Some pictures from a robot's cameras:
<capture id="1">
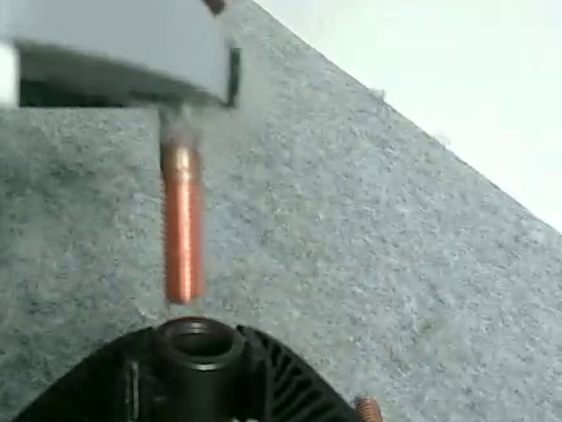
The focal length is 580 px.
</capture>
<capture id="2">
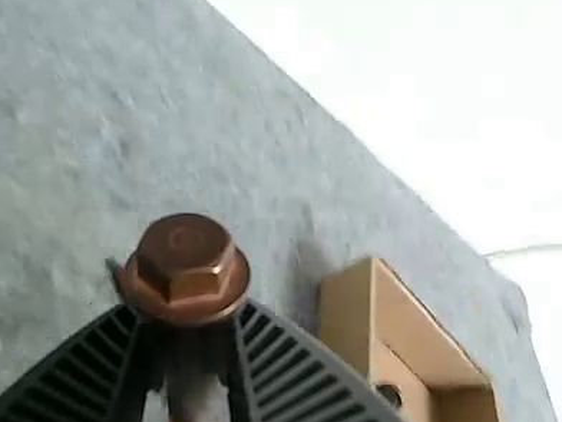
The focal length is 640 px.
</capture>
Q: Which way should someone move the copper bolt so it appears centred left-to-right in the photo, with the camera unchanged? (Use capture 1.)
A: right
